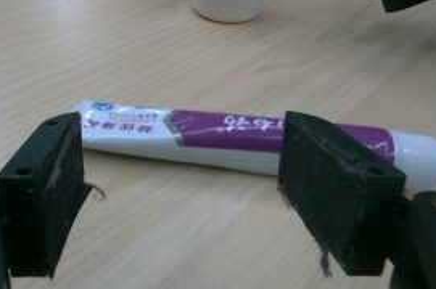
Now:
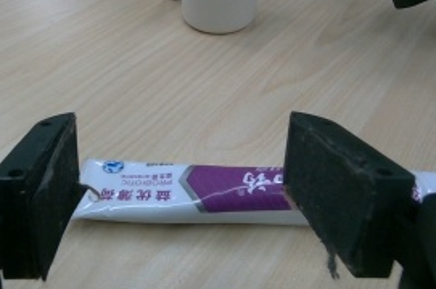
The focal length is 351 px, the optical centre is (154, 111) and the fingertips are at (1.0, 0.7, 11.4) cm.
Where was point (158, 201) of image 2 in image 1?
[139, 133]
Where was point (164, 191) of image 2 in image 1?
[147, 126]
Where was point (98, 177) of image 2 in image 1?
[87, 111]
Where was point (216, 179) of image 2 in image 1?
[198, 119]
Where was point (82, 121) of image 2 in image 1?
[83, 74]
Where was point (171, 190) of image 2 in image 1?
[153, 126]
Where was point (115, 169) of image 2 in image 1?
[104, 108]
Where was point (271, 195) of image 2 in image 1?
[250, 137]
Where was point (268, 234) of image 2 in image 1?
[245, 180]
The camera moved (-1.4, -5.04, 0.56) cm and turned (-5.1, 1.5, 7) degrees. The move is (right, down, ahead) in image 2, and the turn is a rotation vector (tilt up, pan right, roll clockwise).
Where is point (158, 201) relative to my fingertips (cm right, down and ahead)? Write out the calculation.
Match in image 1: (139, 133)
Lens distortion: small
With the camera's turn undone = (139, 133) rotated by (5.1, -1.5, -7) degrees = (131, 104)
Disparity in y = 104 - 201 = -97 px
Pixels from centre = 104 - 111 = -7 px
Depth = (focal length * move down - pixels from centre * move ahead) / disparity = (351 * (-5.04) - (-7) * 0.56) / (-97) = (-1769.04 - (-3.92)) / (-97) = -1765.12 / (-97) = 18.2 cm
Right of the camera = (x - centre x) * depth / focal length = (158 - 154) * 18.2 / 351 = 0.2 cm
Down from the camera = (y - centre y) * depth / focal length = (201 - 111) * 18.2 / 351 = 4.7 cm
From the fingertips = (right, down, depth) - fingertips = (0.2, 4.7, 18.2) - (1.0, 0.7, 11.4) = (-0.8, 4.0, 6.8) cm
Would the fingertips close on that exact spot? no
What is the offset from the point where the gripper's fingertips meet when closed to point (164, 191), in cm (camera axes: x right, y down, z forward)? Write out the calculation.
Match in image 1: (147, 126)
Lens distortion: small
With the camera's turn undone = (147, 126) rotated by (5.1, -1.5, -7) degrees = (138, 96)
Disparity in y = 96 - 191 = -95 px
Pixels from centre = 96 - 111 = -15 px
Depth = (focal length * move down - pixels from centre * move ahead) / disparity = (351 * (-5.04) - (-15) * 0.56) / (-95) = (-1769.04 - (-8.4)) / (-95) = -1760.64 / (-95) = 18.5 cm
Right of the camera = (x - centre x) * depth / focal length = (164 - 154) * 18.5 / 351 = 0.5 cm
Down from the camera = (y - centre y) * depth / focal length = (191 - 111) * 18.5 / 351 = 4.2 cm
From the fingertips = (right, down, depth) - fingertips = (0.5, 4.2, 18.5) - (1.0, 0.7, 11.4) = (-0.5, 3.5, 7.1) cm
Would the fingertips close on that exact spot? no
